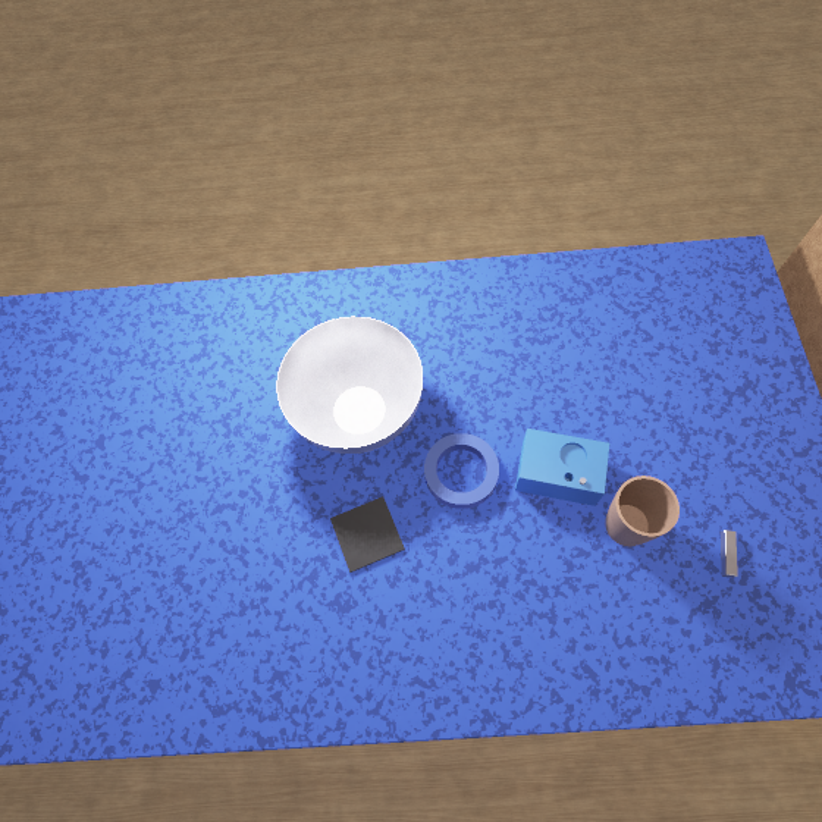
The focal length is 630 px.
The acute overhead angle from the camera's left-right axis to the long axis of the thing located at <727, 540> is 81°.
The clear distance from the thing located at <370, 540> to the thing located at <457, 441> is 3 inches.
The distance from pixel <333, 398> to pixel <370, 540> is 9 inches.
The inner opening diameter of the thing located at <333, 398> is 8 inches.
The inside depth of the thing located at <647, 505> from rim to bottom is 4 inches.
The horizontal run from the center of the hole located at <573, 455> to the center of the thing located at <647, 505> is 5 inches.
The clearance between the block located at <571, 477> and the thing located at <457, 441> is 1 inch.
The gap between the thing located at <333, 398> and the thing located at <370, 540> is 3 inches.
